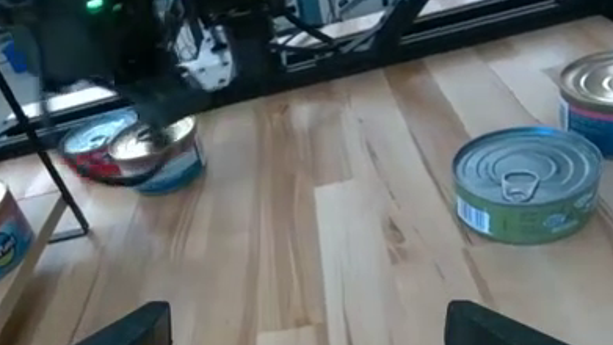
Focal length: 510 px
How far left or right of the fingertips is the green-labelled tin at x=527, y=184 in cm? right by 14.5cm
From the fingertips, how far forward (along the gripper axis) is the green-labelled tin in cm? approximately 20.1cm
